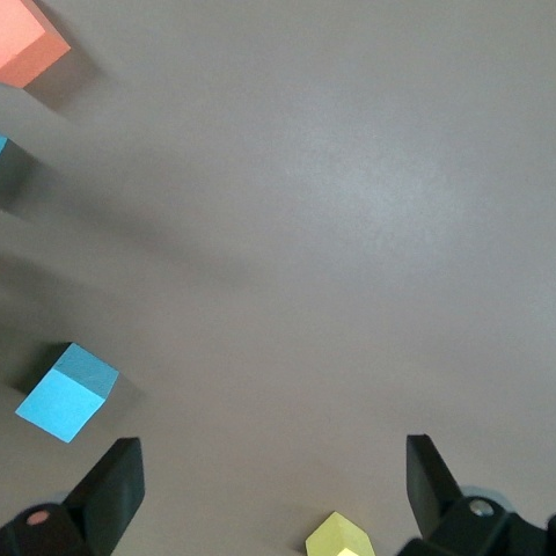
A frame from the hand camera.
> To place the light-blue cube at (74,388) at the pink block at (7,37), would a person move it down or up in the picture?
up
> Which horizontal side of the robot's hand does the light-blue cube at (74,388) occupy in the photo?
left
> would sliding the gripper to the right take it further from the pink block at (7,37)?
Yes
